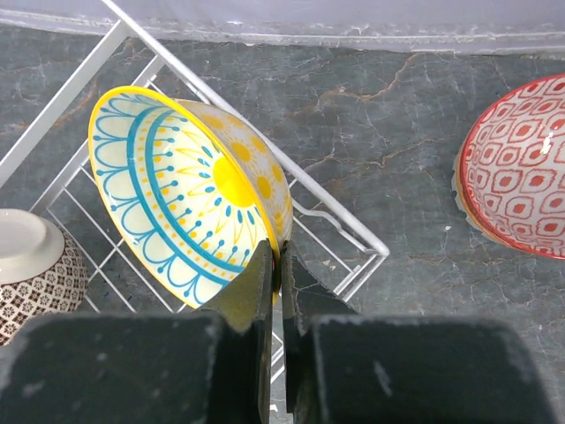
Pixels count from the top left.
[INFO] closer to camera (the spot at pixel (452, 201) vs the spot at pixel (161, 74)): The spot at pixel (452, 201)
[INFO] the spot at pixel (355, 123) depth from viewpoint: 327 mm
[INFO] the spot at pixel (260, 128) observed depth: 344 mm
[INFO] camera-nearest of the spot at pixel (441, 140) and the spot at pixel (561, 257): The spot at pixel (561, 257)
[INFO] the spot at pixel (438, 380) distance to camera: 31 mm
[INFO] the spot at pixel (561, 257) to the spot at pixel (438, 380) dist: 235 mm
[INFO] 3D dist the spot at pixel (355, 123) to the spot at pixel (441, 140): 79 mm
